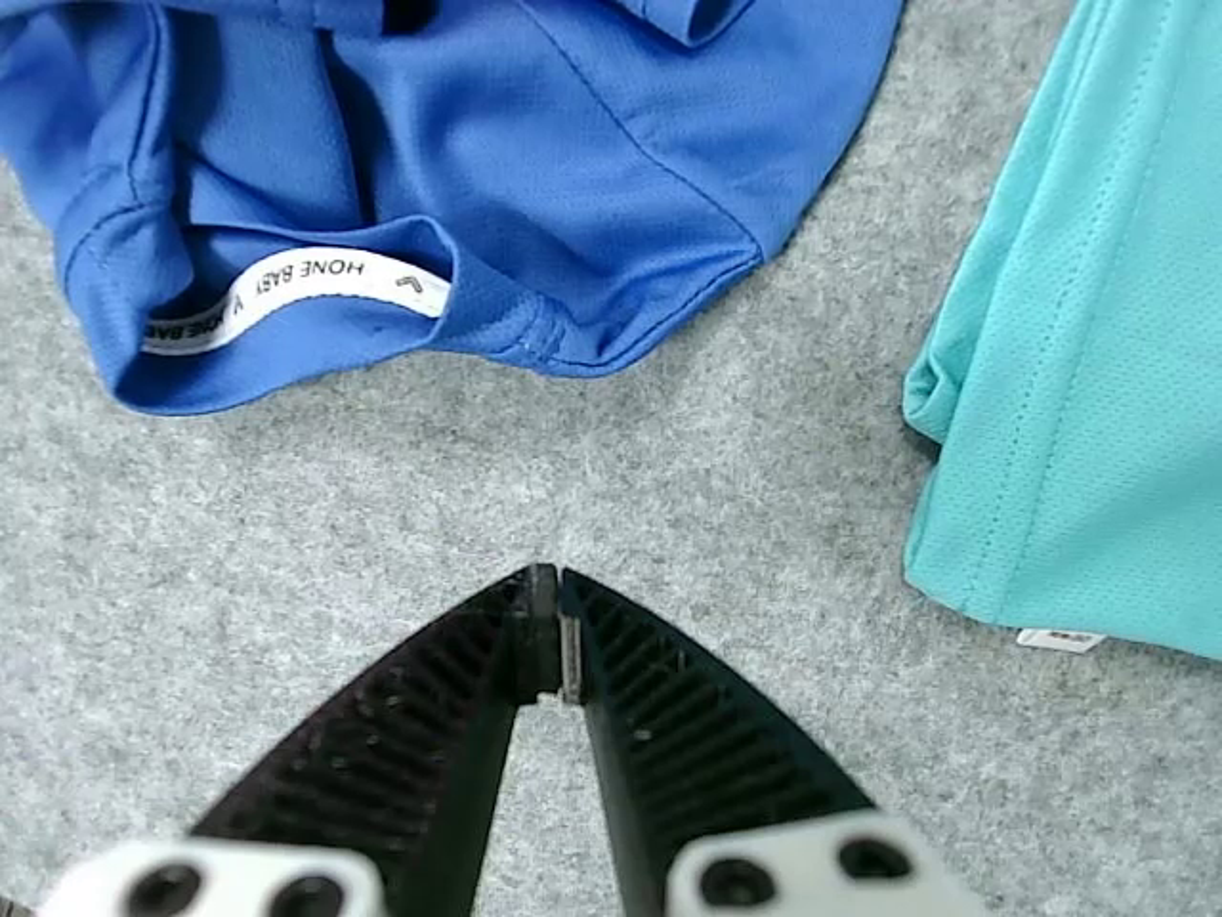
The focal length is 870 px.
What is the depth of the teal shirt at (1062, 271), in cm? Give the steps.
Actual size ~ 10.6 cm
Opposite edges: (1062, 39), (1062, 627)
Size in the image = 627 - 39 = 588 px
Distance = focal length * actual size / size in the image = 870 * 10.6 / 588 = 15.7 cm
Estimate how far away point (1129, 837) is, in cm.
18.6
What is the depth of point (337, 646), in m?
0.21
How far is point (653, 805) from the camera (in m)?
0.09
